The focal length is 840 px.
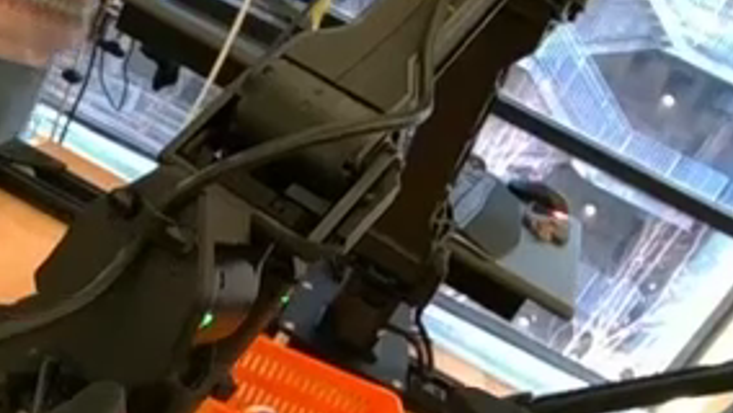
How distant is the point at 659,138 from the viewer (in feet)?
11.602

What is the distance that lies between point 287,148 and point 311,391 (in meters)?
0.360

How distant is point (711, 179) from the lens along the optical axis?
3.576m

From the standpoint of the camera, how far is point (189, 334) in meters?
0.284

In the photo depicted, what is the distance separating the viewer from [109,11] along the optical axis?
1235mm

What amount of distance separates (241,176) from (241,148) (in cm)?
2.1

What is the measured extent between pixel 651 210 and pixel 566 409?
2.968 meters

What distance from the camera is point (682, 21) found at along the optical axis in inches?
134.95

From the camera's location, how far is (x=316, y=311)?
2.624 feet

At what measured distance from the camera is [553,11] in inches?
19.38

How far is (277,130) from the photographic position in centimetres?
33.1

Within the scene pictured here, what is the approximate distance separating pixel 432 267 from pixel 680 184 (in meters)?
3.071

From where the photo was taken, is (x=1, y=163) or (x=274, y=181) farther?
(x=1, y=163)

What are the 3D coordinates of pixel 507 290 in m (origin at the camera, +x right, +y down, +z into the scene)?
(0.176, 0.111, 1.140)

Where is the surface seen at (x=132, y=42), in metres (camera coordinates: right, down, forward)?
(-0.359, -0.252, 1.258)

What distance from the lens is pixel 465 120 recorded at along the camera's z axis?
610mm

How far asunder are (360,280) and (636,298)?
124.19 inches

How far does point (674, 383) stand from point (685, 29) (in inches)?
114.96

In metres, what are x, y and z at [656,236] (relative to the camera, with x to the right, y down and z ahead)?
(1.132, 0.129, 3.627)
